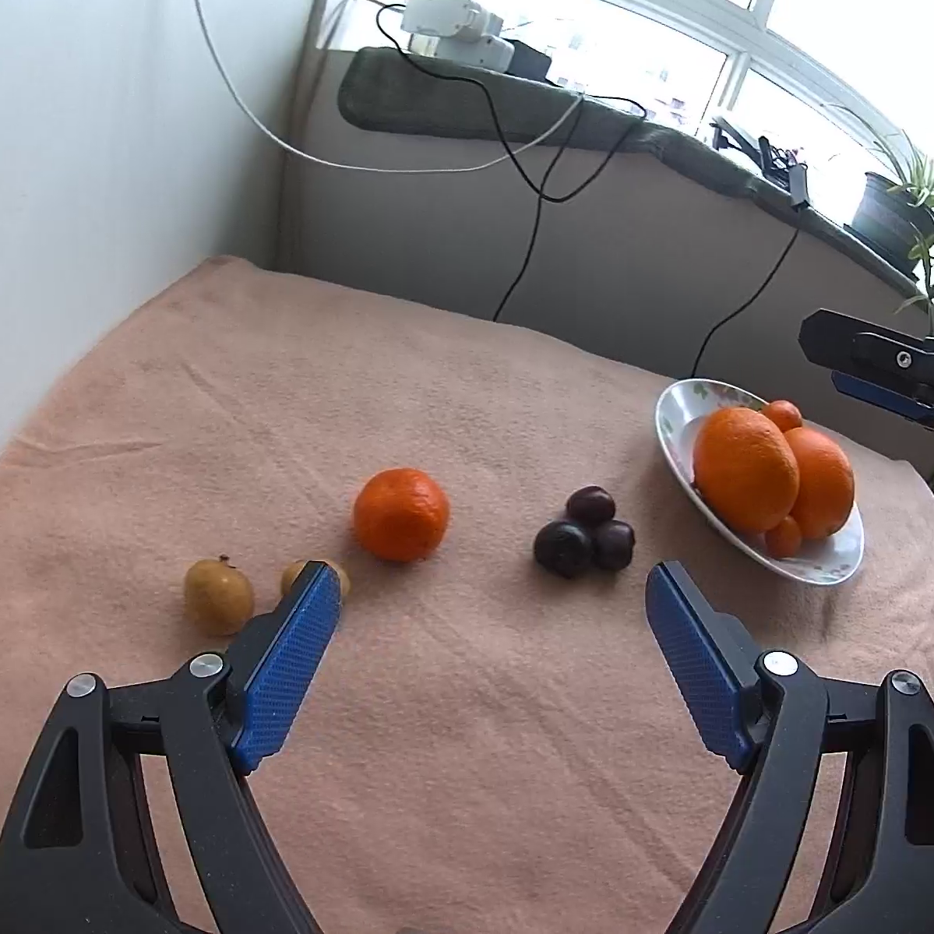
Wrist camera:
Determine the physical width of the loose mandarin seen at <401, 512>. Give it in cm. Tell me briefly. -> 4.0 centimetres
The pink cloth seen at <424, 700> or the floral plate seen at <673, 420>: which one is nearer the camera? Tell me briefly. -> That's the pink cloth.
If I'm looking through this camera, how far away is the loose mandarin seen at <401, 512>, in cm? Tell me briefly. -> 18.5 centimetres from the camera.
